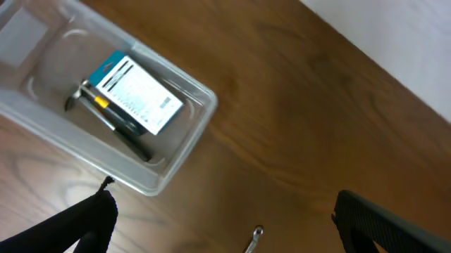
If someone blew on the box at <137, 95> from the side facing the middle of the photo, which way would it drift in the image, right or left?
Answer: left
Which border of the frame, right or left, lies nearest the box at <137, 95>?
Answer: left
